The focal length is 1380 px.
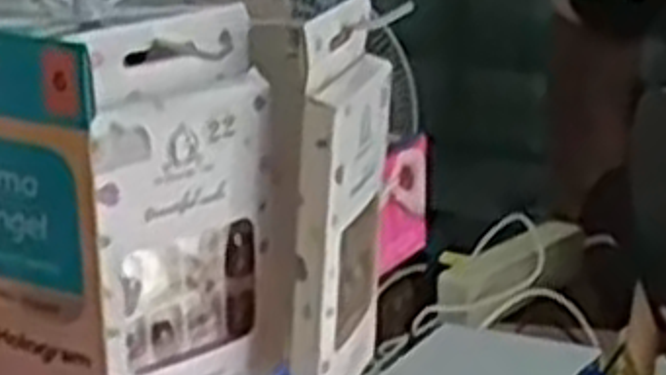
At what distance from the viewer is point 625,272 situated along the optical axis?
1370 millimetres

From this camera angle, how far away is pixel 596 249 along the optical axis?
1420 millimetres

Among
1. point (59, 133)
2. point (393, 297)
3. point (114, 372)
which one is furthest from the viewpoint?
point (393, 297)

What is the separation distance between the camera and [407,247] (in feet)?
2.508

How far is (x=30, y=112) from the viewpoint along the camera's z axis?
417 millimetres

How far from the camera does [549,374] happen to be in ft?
3.395

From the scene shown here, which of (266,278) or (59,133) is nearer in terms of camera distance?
(59,133)

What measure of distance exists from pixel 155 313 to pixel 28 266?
0.157 ft

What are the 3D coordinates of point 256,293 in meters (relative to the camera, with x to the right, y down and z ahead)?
(-0.027, 0.037, 0.482)

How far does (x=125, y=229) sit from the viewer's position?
1.446 feet

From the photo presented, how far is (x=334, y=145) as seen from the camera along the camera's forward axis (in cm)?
44.6

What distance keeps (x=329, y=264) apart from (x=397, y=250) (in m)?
0.312

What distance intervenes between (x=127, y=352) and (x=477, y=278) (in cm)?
83.2

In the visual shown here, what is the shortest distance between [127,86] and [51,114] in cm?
3.2

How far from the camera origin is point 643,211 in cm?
128.2

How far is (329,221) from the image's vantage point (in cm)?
45.3

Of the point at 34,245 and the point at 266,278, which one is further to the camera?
the point at 266,278

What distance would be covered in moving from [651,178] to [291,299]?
84.1 centimetres

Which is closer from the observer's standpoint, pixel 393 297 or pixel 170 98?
pixel 170 98

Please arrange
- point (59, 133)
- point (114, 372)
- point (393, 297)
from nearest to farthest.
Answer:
1. point (59, 133)
2. point (114, 372)
3. point (393, 297)

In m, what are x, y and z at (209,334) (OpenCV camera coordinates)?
(-0.043, 0.051, 0.480)

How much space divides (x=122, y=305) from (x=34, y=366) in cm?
3.6

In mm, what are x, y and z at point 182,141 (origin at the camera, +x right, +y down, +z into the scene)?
(-48, -15, 441)
